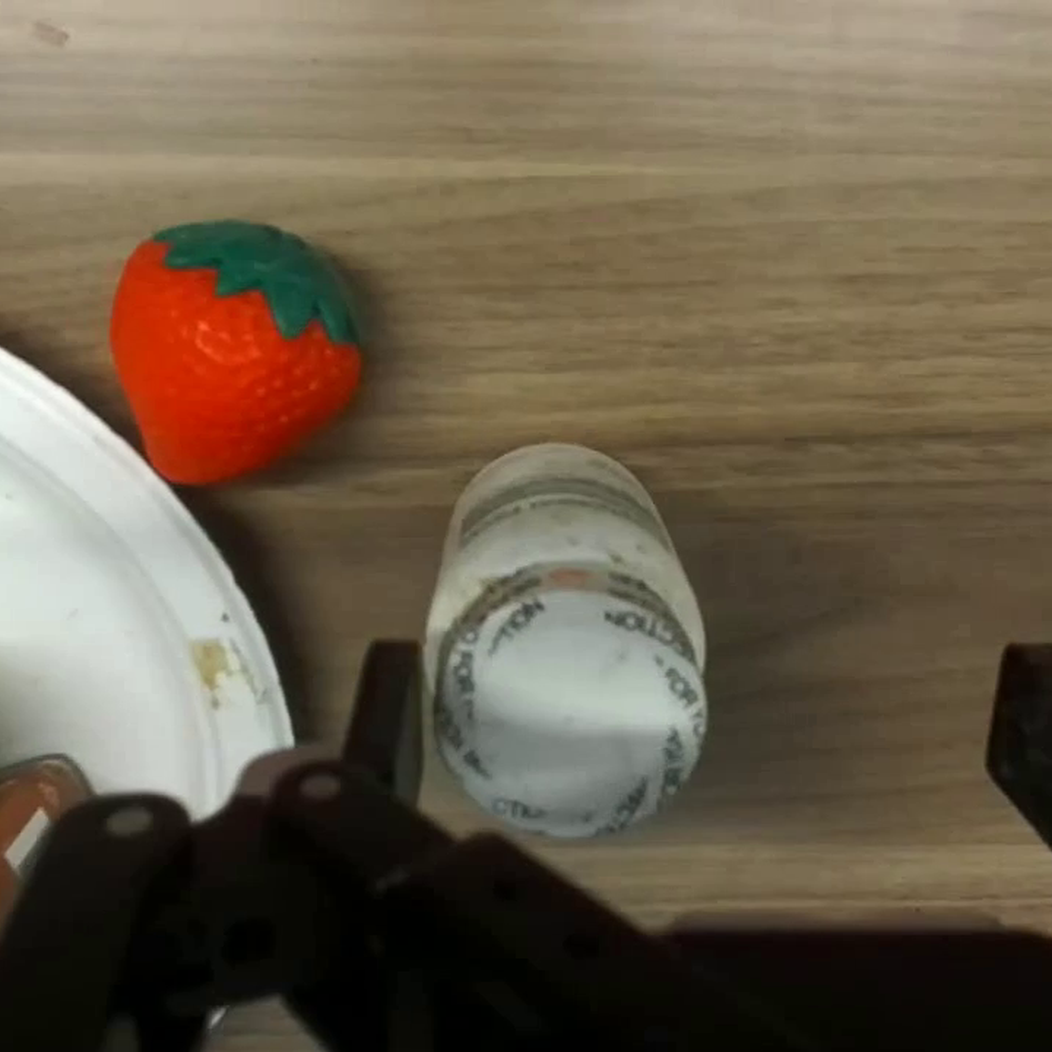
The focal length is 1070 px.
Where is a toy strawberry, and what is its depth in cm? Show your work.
Pixel: (234, 349)
Edge pixels: (207, 222), (263, 470)
Apparent span = √((263 - 207)² + (470 - 222)²) = 254 px
True span ≈ 4.4 cm
Depth = focal length × true span / apparent span = 1070 × 4.4 / 254 = 18.5 cm
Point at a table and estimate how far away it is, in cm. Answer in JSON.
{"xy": [1029, 335], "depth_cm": 22.1}
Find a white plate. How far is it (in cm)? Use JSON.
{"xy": [6, 452], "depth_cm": 21.4}
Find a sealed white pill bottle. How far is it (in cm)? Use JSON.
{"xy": [569, 642], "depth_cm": 15.1}
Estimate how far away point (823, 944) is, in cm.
9.4
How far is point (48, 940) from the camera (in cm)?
9.1
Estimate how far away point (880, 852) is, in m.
0.258
